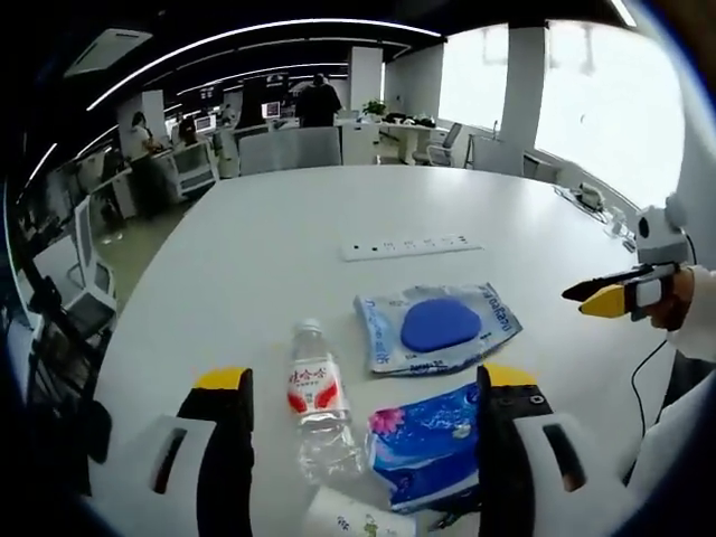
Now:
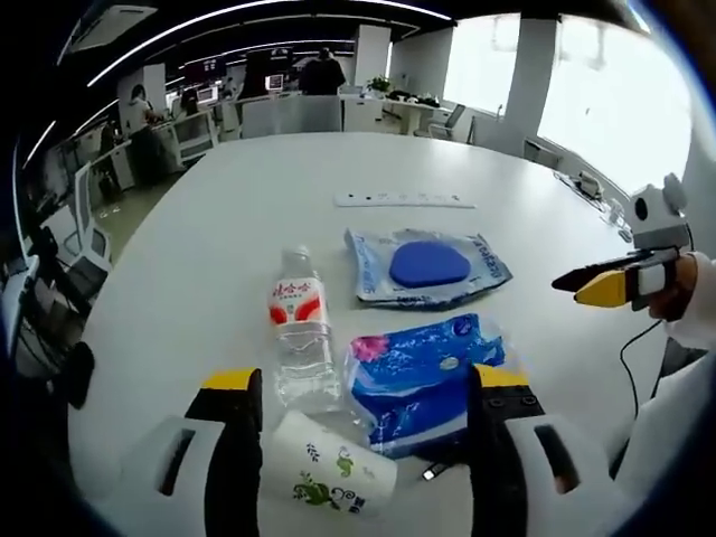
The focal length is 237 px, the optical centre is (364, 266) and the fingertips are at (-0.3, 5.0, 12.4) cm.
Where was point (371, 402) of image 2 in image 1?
[390, 473]
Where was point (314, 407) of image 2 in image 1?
[338, 478]
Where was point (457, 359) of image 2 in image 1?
[469, 426]
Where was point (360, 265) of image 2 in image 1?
[372, 336]
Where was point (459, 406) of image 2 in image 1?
[471, 468]
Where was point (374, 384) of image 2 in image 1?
[393, 458]
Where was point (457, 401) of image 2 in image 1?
[469, 464]
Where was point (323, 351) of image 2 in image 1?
[344, 435]
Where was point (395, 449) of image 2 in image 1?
[414, 507]
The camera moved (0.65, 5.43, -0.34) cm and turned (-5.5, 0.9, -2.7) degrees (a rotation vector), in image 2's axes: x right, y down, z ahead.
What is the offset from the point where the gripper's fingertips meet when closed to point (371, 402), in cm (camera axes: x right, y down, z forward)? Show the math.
Same point in image 1: (390, 473)
Lens distortion: too large to triangulate
Depth ≈ 15.3 cm
Right of the camera ≈ 0.5 cm
Down from the camera ≈ 10.0 cm
From the fingertips = (right, down, depth) − fingertips = (0.5, 10.0, 15.3) − (-0.3, 5.0, 12.4) = (0.8, 5.0, 2.9) cm
Between the fingers? no
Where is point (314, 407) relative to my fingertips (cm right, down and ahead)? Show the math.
Same point in image 1: (338, 478)
Lens distortion: too large to triangulate
Depth ≈ 16.1 cm
Right of the camera ≈ -4.0 cm
Down from the camera ≈ 11.3 cm
From the fingertips = (right, down, depth) − fingertips = (-4.0, 11.3, 16.1) − (-0.3, 5.0, 12.4) = (-3.7, 6.3, 3.7) cm
Between the fingers? no
